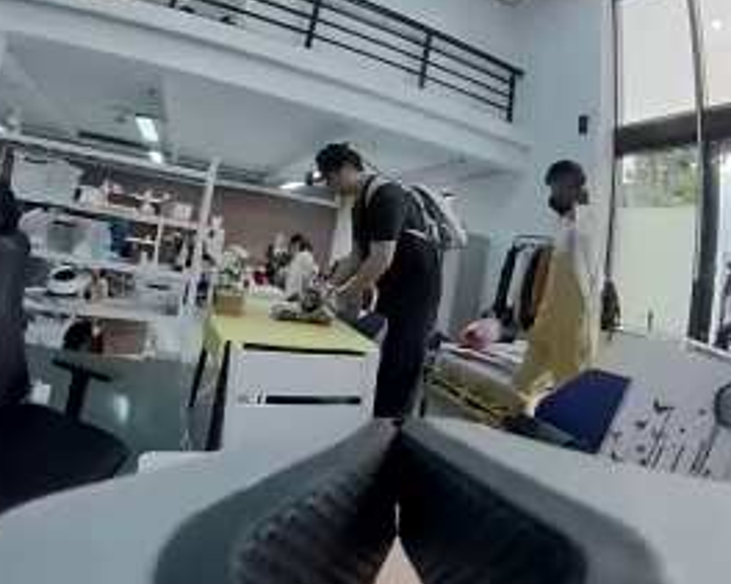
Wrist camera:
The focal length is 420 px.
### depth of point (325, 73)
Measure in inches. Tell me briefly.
The distance between the lens and point (325, 73) is 129.5 inches.

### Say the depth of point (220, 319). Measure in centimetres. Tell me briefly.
Relative to the camera, point (220, 319) sits at a depth of 181.3 centimetres.

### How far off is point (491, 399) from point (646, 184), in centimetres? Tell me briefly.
Going straight from point (646, 184) to point (491, 399) covers 255.2 centimetres.

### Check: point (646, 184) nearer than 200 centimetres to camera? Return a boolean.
false

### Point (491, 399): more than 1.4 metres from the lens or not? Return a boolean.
true

